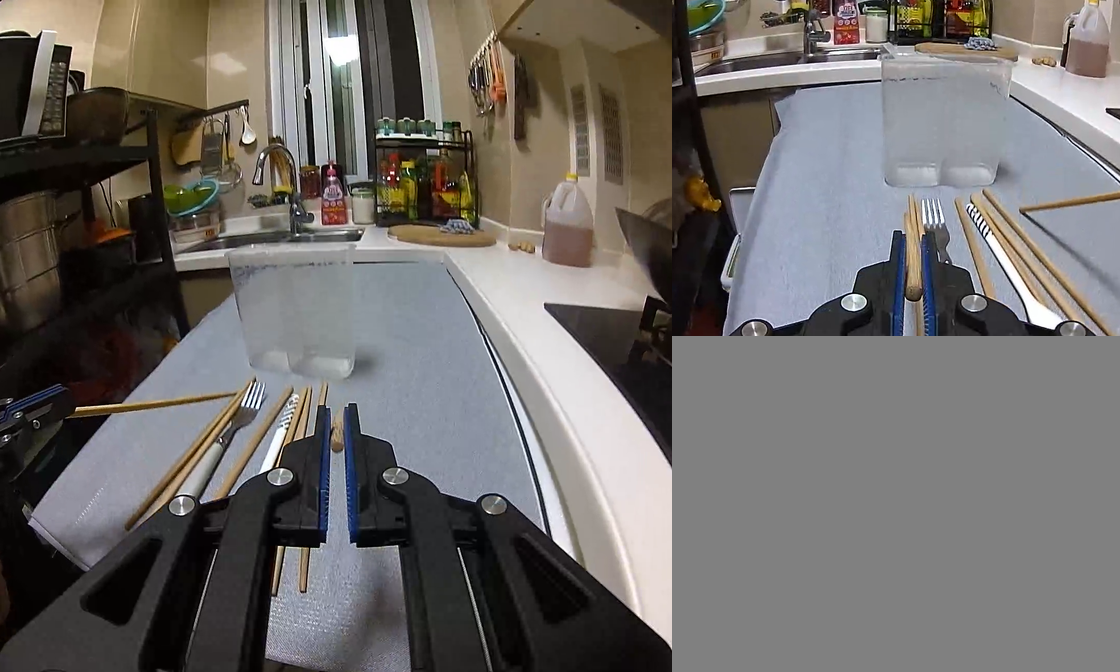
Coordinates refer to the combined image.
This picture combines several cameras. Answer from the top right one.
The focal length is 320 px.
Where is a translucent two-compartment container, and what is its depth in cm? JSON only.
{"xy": [945, 123], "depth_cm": 36.8}
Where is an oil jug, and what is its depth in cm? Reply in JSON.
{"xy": [1085, 40], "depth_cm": 81.4}
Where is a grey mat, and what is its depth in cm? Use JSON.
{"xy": [820, 154], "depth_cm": 46.2}
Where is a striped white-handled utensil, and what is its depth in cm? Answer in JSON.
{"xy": [997, 248], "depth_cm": 29.1}
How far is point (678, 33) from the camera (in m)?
0.60
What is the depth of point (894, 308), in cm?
7.5
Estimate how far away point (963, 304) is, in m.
0.07
